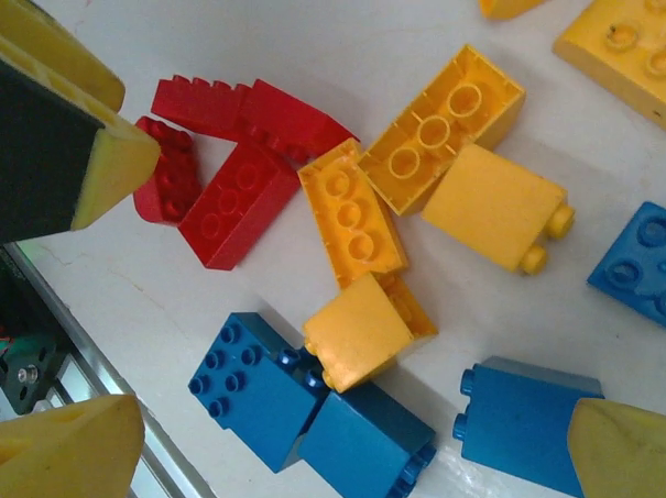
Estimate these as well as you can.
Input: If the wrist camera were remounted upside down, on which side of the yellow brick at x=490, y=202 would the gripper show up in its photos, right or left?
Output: right
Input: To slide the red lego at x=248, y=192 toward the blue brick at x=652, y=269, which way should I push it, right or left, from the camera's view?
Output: right
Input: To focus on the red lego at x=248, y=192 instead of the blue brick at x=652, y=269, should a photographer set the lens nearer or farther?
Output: farther
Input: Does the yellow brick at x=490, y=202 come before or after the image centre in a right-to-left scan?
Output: before
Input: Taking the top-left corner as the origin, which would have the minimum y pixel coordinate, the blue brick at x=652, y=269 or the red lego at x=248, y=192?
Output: the red lego
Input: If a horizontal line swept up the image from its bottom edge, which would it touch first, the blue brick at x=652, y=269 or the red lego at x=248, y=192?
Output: the blue brick
